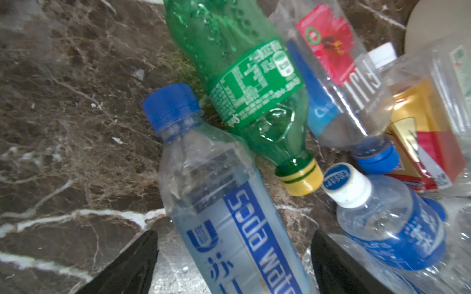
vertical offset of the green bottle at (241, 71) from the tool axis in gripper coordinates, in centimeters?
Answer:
8.2 cm up.
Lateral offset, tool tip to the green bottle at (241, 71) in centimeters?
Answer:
0.6 cm right.
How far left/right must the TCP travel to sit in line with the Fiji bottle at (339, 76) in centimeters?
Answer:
7.7 cm right.
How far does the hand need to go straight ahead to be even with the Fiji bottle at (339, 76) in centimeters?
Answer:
6.3 cm.
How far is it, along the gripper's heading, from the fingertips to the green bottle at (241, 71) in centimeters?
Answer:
3.8 cm.
